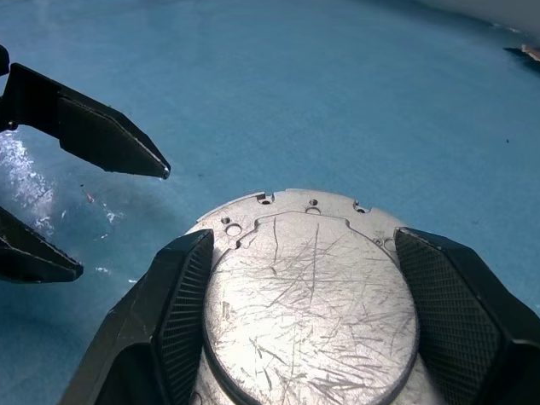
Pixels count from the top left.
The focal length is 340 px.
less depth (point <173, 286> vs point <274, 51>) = Point <173, 286>.
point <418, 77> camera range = 31 cm.
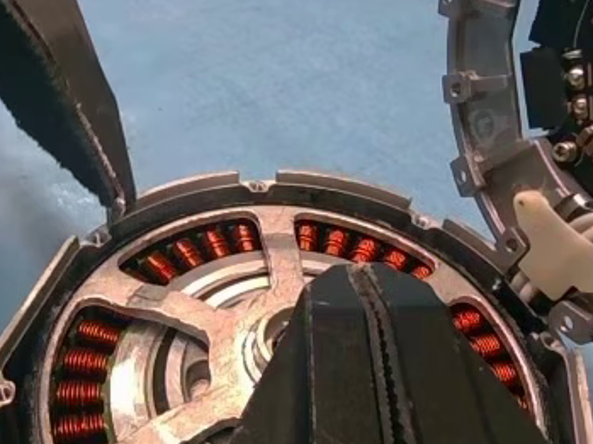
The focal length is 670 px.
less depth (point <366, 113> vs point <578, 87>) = Point <578, 87>.
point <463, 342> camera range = 8 cm.
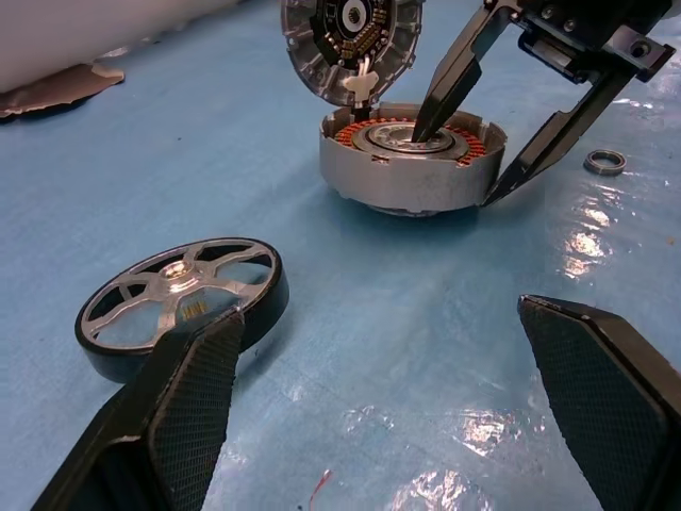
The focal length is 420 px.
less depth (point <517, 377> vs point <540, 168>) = Point <517, 377>.
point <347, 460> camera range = 15 cm.
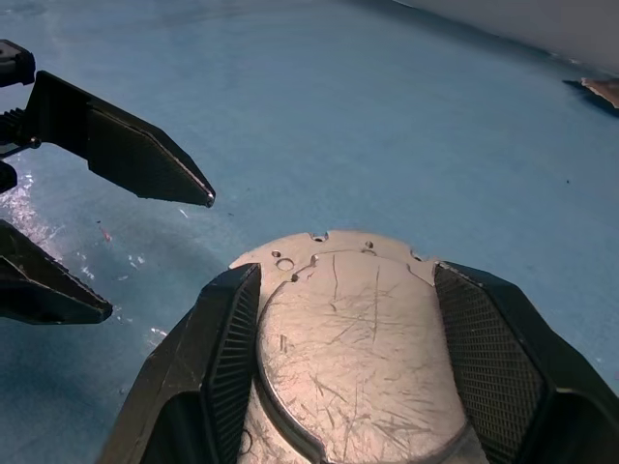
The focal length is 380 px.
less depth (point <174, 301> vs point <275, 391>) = Point <275, 391>.
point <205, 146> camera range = 24 cm.
